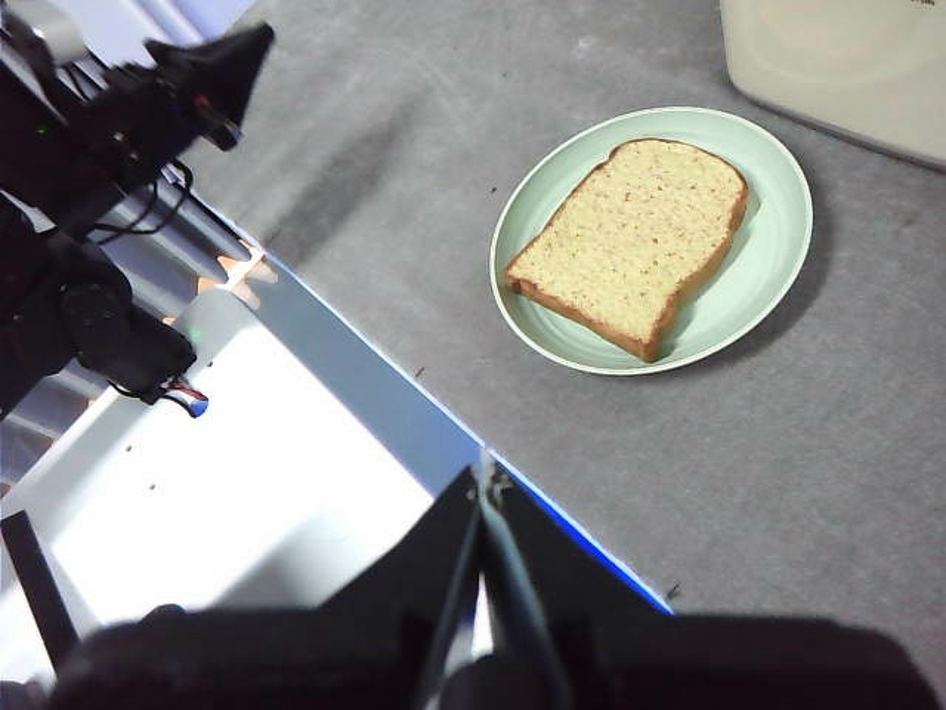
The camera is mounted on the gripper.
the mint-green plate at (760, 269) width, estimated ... 0.20m
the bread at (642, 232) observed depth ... 0.42m
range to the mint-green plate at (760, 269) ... 0.40m
